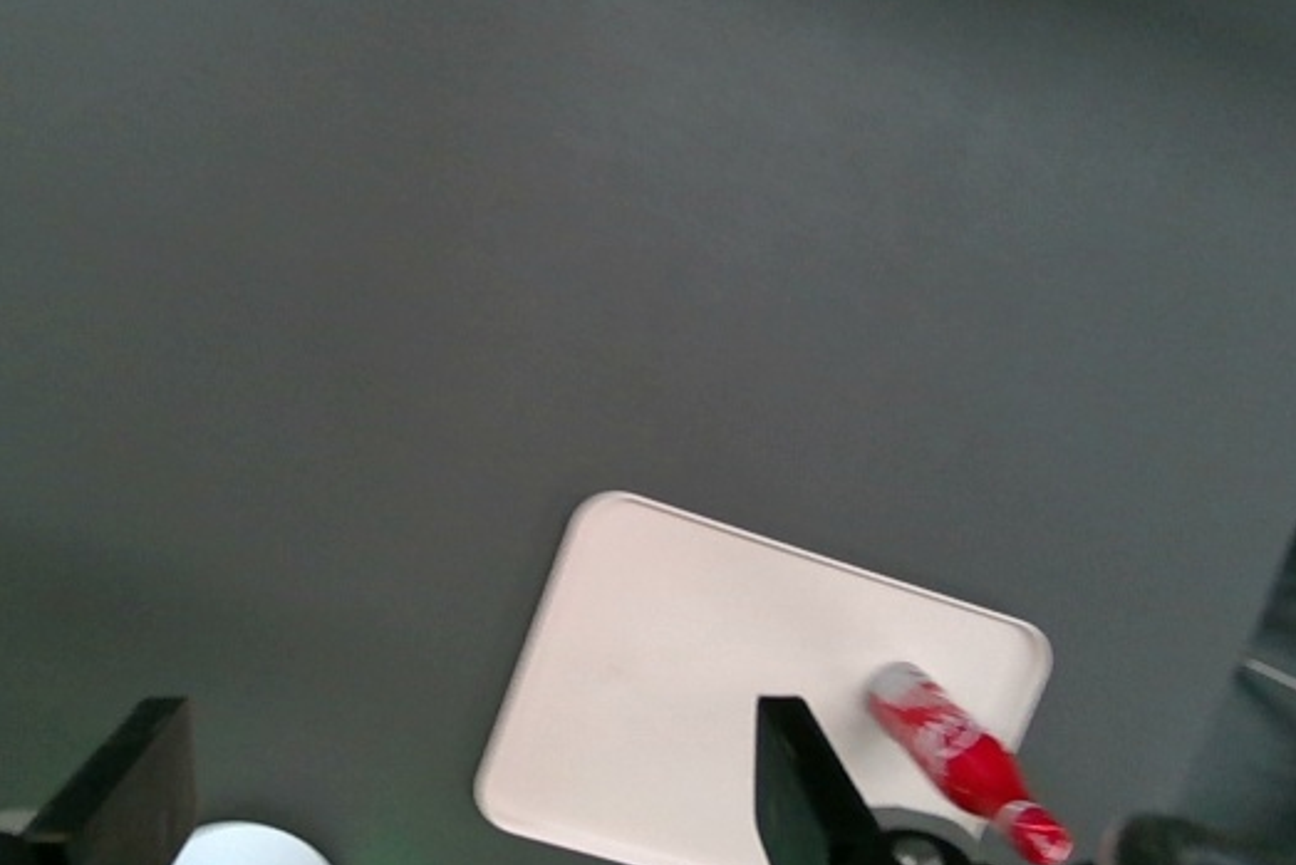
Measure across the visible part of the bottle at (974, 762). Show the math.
Real size ≈ 4.7 cm
Edge pixels: (944, 793), (997, 741)
Apparent size = √((997 − 944)² + (793 − 741)²) = 74 px
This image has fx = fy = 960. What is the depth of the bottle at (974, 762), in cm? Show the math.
Depth = focal length × real size ÷ apparent size = 960 × 4.7 ÷ 74 = 61.0 cm
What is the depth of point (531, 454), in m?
0.66
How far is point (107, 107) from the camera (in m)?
0.60
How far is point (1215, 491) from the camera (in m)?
0.71
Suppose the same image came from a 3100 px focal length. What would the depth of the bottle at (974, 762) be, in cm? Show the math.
Depth = focal length × real size ÷ apparent size = 3100 × 4.7 ÷ 74 = 196.9 cm
